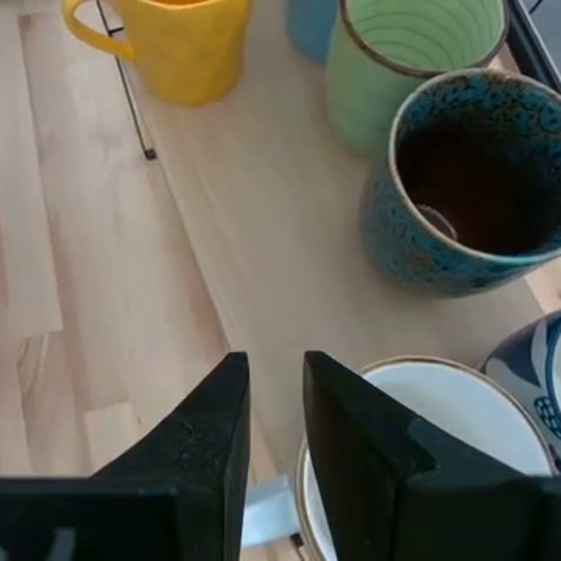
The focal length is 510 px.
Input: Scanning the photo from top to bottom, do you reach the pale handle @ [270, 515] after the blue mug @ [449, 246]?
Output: yes
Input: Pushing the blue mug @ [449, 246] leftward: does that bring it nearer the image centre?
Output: yes
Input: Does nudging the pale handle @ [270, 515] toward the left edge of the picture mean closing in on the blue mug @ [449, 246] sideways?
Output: no
